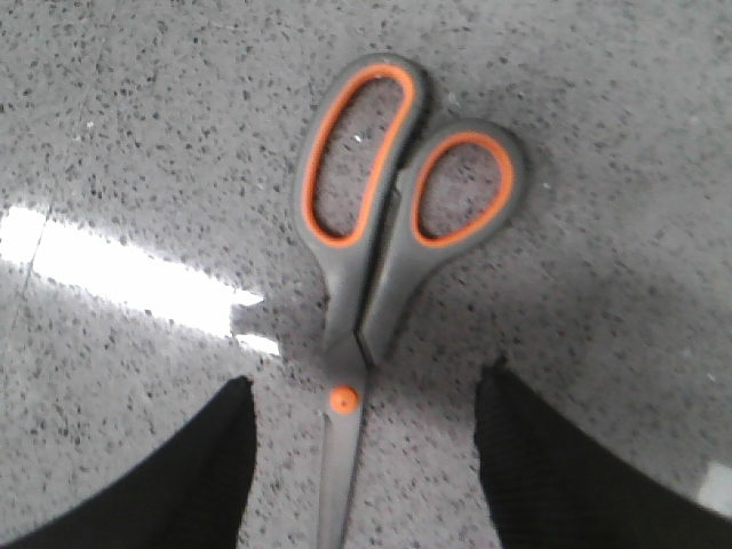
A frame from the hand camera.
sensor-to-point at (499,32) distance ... 20 centimeters
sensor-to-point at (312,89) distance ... 20 centimeters
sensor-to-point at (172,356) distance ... 21 centimeters
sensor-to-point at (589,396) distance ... 21 centimeters
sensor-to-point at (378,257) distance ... 20 centimeters
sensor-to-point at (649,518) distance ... 6 centimeters
